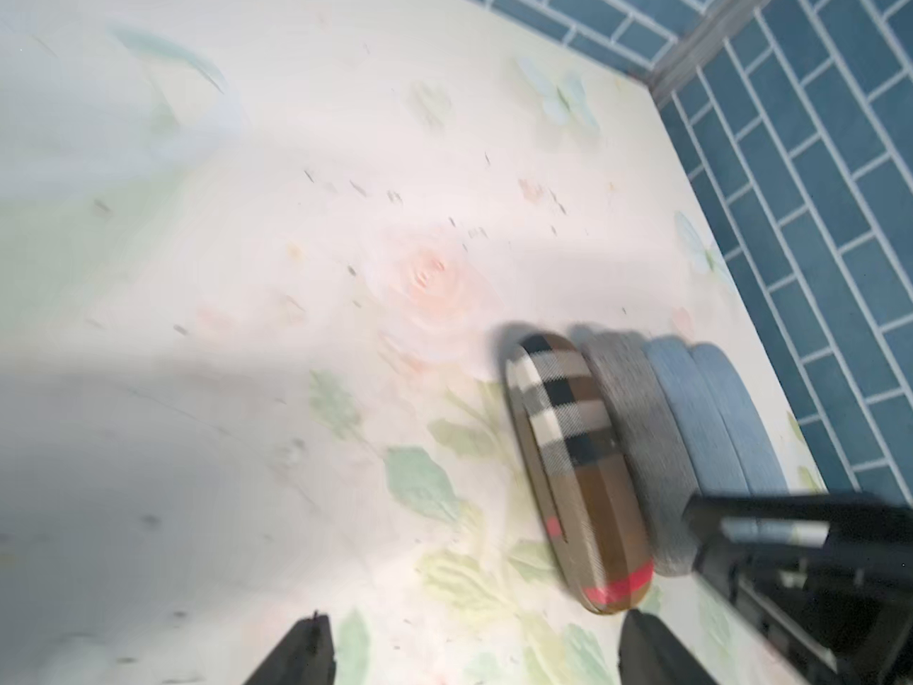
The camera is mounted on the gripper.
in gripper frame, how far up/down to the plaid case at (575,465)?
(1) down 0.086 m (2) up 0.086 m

(1) down 0.086 m

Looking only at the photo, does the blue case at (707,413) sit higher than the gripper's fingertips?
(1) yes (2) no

(1) yes

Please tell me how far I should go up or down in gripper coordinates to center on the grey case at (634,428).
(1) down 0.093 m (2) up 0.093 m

(1) down 0.093 m

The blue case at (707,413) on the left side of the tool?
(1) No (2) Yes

(1) No

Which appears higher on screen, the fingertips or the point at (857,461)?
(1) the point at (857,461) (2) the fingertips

(1) the point at (857,461)

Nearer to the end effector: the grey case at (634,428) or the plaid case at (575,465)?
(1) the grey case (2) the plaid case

(2) the plaid case

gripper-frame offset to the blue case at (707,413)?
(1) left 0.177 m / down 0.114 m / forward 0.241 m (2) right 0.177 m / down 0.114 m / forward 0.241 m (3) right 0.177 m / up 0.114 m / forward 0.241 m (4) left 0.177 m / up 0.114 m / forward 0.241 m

(2) right 0.177 m / down 0.114 m / forward 0.241 m

